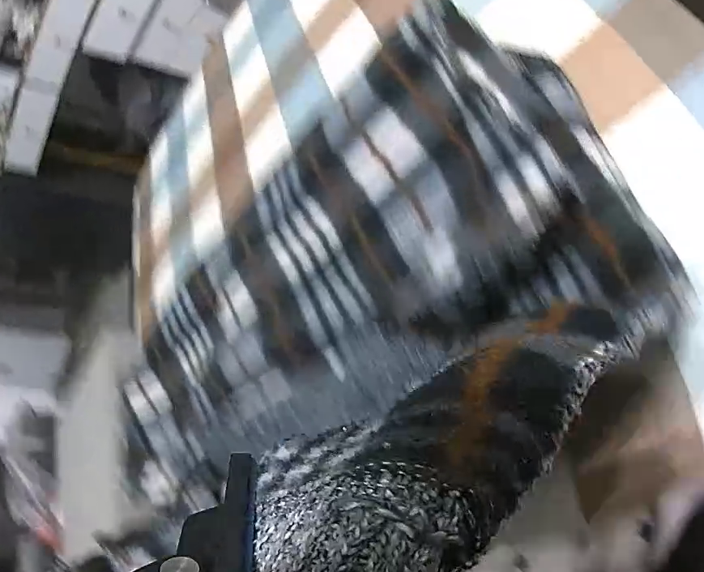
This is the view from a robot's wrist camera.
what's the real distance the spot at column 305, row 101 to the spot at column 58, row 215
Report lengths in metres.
approx 1.82 m
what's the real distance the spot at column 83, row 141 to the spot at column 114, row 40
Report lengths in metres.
approx 0.63 m
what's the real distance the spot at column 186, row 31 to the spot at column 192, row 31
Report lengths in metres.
approx 0.02 m
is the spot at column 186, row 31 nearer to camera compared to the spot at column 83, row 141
Yep.
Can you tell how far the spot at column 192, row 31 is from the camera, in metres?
Maybe 1.39 m.
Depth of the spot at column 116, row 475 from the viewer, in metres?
That's 0.54 m.
